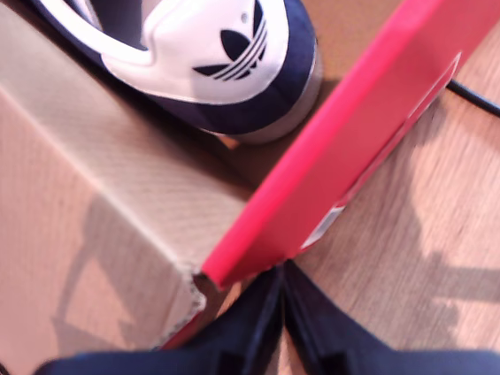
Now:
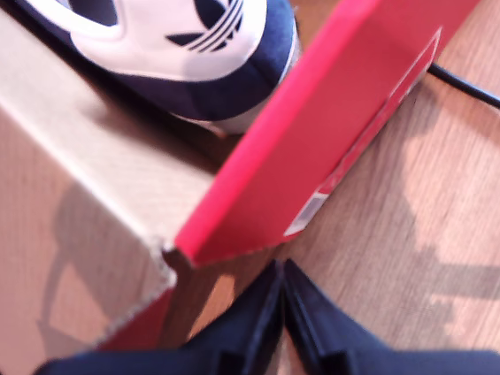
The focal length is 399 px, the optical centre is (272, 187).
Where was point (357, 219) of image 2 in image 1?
[372, 232]
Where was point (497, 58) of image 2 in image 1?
out of view
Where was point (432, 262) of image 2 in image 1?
[445, 277]
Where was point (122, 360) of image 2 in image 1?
on the gripper
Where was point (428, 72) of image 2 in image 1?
[447, 88]
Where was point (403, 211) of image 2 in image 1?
[417, 226]
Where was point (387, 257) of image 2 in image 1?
[400, 271]
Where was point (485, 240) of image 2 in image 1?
[499, 257]
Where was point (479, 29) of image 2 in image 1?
[498, 48]
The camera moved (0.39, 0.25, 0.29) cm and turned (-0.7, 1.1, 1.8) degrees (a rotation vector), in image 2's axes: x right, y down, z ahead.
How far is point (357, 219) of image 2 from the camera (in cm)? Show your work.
Same point in image 1: (372, 232)
Lens distortion: small
With the camera's turn undone = (372, 232) rotated by (0.7, -1.1, -1.8) degrees = (365, 224)
Disparity in x = 365 − 357 = 8 px, too small to triangulate
Estimated depth ≈ 18.3 cm
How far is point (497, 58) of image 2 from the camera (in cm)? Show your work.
Same point in image 1: out of view, so can't triangulate
Estimated depth ≈ 17.2 cm
